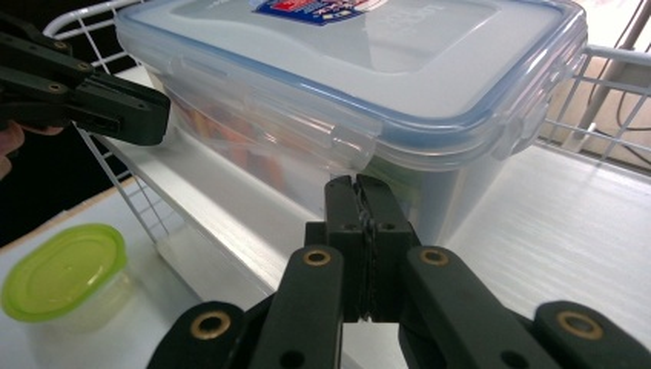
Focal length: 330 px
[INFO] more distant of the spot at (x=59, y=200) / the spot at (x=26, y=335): the spot at (x=59, y=200)
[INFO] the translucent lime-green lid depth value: 315 mm
